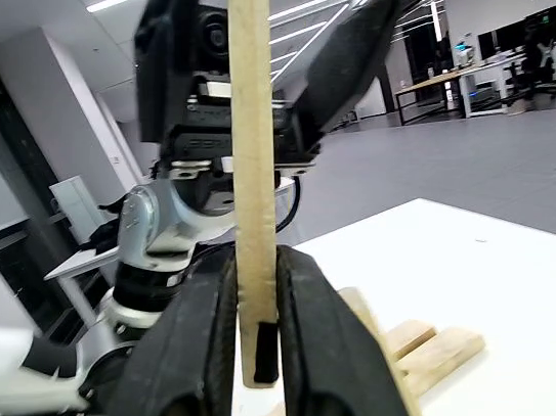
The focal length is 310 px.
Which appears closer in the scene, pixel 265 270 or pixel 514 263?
pixel 265 270

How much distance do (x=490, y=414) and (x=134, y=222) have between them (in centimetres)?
37.2

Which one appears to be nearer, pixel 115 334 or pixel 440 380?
pixel 115 334

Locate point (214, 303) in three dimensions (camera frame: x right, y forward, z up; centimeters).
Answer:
(-1.4, 6.8, -2.1)

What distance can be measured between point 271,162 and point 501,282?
501 millimetres

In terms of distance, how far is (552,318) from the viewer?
0.37m

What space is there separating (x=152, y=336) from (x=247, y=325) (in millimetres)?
32

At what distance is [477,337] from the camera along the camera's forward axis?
1.183 feet

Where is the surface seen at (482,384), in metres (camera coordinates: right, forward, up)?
(0.212, 0.322, -0.184)

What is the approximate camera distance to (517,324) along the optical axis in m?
0.38

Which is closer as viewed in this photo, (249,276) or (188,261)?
(249,276)

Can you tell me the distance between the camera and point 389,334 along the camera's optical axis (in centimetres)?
40.6

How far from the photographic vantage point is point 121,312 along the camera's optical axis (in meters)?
0.25

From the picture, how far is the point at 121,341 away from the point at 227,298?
0.22m

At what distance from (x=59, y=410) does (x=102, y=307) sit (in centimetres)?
8.0

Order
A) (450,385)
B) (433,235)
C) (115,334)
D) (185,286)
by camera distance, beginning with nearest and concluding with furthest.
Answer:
1. (185,286)
2. (115,334)
3. (450,385)
4. (433,235)

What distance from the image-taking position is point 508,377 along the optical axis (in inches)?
12.61

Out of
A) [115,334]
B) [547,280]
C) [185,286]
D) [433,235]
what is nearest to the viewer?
[185,286]

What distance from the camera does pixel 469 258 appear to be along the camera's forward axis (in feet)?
1.75

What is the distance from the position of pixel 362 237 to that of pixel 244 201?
2.224ft

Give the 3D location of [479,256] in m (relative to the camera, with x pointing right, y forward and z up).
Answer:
(0.334, 0.527, -0.081)

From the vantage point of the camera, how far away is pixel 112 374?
0.23m

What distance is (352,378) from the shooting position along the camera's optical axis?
57 mm
